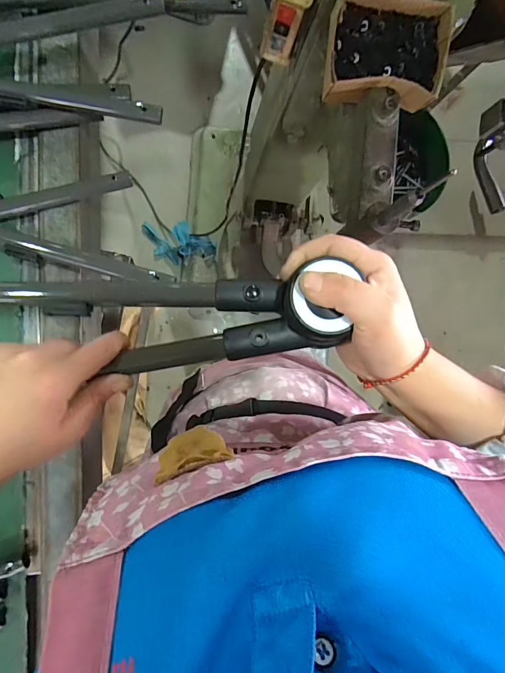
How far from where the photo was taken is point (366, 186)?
0.471 m

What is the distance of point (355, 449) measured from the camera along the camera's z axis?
20.8 cm

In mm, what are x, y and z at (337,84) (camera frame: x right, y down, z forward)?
(96, -285, 457)

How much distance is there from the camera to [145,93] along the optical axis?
1.379 meters

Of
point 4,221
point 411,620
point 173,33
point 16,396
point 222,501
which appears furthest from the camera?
point 173,33

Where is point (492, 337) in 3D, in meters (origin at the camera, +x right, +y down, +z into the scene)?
(0.937, 0.004, 1.589)

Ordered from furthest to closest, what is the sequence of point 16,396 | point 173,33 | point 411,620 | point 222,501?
point 173,33, point 16,396, point 222,501, point 411,620

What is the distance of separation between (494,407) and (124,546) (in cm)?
25.9

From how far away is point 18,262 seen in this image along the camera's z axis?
46.0cm

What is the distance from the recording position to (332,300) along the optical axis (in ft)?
0.830

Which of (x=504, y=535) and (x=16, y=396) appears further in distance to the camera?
(x=16, y=396)

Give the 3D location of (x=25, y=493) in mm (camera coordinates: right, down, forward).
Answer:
(-266, 183, 461)

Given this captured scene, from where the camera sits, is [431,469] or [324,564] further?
[431,469]

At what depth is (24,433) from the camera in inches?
9.83

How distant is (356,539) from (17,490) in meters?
0.437

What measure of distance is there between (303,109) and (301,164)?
0.914 feet

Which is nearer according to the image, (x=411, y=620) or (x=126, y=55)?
(x=411, y=620)

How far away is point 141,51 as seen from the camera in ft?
4.346

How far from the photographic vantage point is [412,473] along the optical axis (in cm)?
19.6

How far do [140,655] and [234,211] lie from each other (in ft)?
3.904

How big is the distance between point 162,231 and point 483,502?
50.11 inches

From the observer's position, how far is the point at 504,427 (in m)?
0.288

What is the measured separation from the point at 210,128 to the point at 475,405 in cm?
127.1
